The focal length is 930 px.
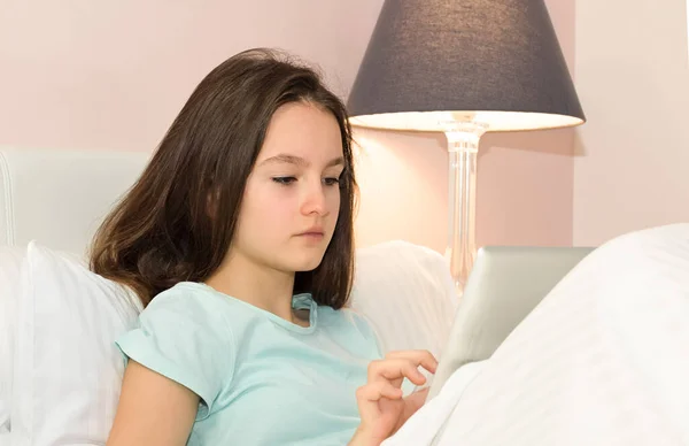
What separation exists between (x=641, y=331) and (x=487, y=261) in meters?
0.13

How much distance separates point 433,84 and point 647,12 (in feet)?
3.88

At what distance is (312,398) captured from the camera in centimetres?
114

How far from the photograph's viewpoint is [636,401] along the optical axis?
2.04ft

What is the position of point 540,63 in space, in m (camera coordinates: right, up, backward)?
(0.37, 0.30, -1.75)

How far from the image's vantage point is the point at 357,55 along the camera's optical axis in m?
2.10

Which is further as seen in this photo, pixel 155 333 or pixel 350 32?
pixel 350 32

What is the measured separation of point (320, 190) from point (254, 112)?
13 centimetres

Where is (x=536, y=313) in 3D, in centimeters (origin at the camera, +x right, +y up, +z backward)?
(14, -7, -69)

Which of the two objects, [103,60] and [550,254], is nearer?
[550,254]

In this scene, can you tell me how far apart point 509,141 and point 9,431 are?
5.94ft

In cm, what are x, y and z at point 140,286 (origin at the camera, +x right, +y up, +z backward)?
(-26, -8, -120)

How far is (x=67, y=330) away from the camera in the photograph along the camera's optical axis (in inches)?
41.2

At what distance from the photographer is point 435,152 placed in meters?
2.30

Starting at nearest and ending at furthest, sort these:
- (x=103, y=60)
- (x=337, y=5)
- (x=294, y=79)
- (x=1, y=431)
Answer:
(x=1, y=431) → (x=294, y=79) → (x=103, y=60) → (x=337, y=5)

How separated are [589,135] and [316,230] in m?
1.75

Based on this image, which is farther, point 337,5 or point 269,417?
point 337,5

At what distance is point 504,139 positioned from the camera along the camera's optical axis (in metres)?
2.54

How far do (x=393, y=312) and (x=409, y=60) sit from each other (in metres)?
0.51

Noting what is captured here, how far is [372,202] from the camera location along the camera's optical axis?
2.12m

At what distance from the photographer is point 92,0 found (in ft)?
5.16

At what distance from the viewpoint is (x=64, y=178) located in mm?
1252

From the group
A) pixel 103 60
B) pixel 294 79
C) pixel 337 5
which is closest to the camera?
pixel 294 79
